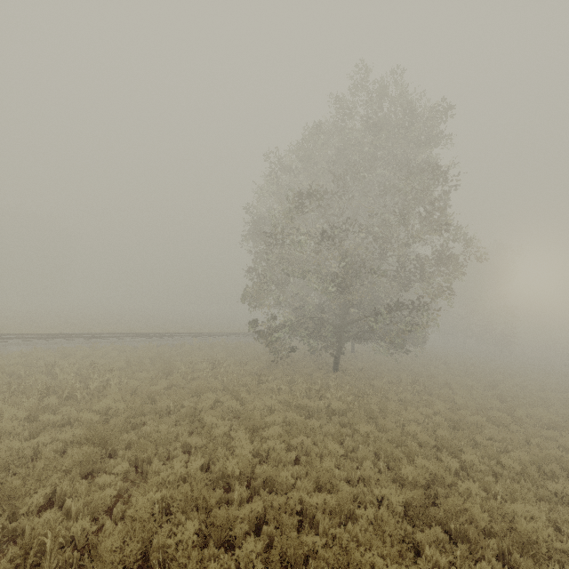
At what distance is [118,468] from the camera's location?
6.40m

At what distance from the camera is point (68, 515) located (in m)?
5.30

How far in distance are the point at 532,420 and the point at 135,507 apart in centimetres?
1586

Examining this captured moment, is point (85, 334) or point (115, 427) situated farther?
point (85, 334)

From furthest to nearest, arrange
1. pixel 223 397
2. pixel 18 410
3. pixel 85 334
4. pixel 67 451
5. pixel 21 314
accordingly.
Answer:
pixel 21 314, pixel 85 334, pixel 223 397, pixel 18 410, pixel 67 451

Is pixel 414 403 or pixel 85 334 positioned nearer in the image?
pixel 414 403

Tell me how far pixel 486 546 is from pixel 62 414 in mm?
11383

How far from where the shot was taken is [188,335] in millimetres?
26516

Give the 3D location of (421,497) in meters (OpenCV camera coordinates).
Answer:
(2.90, 4.50, 6.02)

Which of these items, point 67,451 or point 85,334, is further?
point 85,334

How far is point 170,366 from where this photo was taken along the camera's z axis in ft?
49.1

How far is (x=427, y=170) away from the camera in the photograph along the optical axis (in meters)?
14.0

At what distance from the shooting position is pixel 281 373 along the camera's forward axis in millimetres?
16000

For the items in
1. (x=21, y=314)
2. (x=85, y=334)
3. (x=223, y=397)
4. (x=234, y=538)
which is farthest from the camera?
(x=21, y=314)

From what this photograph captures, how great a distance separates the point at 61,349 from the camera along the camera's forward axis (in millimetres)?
17031

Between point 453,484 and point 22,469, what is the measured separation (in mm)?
10237

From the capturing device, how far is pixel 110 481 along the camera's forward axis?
20.0 feet

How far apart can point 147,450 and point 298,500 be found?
4.01m

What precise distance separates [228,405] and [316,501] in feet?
18.8

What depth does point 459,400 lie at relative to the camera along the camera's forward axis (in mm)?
14852

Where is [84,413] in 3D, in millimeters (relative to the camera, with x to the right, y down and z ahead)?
(-5919, 3836, 8438)
